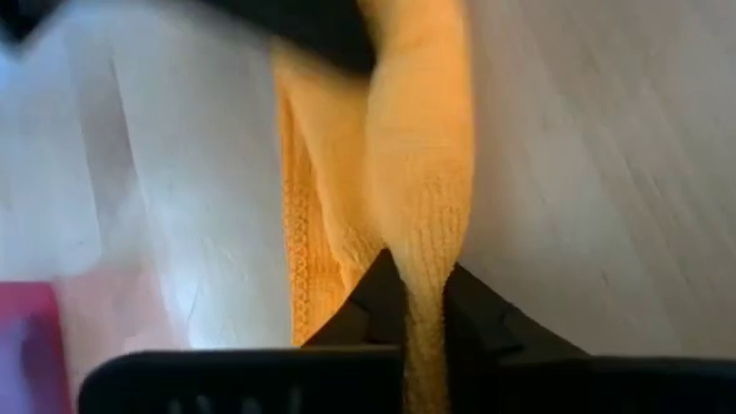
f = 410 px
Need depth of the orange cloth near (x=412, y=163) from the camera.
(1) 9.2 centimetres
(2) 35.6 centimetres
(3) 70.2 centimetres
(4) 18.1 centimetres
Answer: (1) 9.2 centimetres
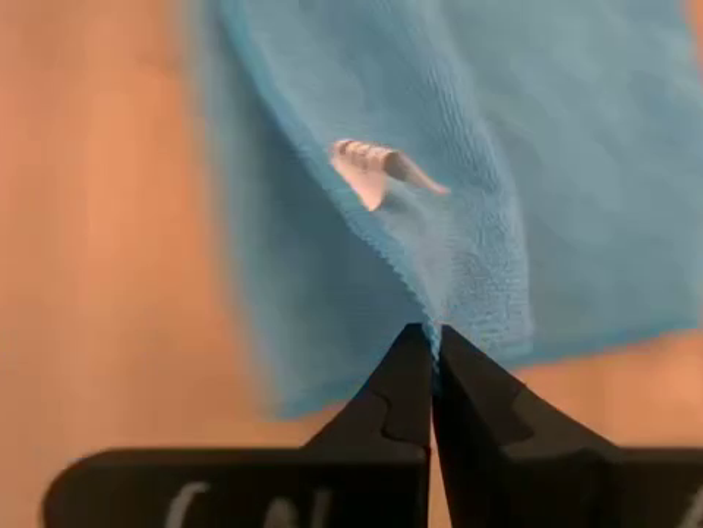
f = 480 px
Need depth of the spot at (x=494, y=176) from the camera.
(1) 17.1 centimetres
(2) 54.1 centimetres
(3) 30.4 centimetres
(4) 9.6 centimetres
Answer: (1) 17.1 centimetres
